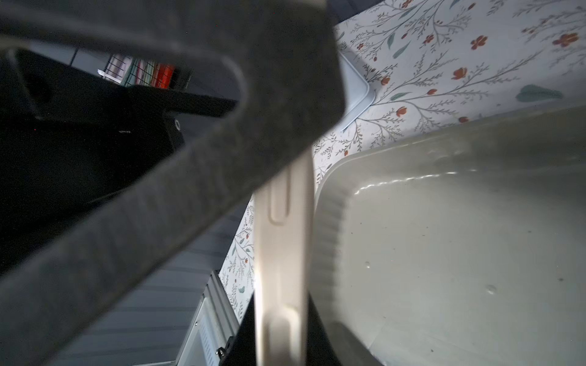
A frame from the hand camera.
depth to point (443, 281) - 21cm
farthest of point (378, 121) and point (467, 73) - point (378, 121)
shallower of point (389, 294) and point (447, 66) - point (389, 294)
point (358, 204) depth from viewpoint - 32cm
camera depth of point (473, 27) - 28cm
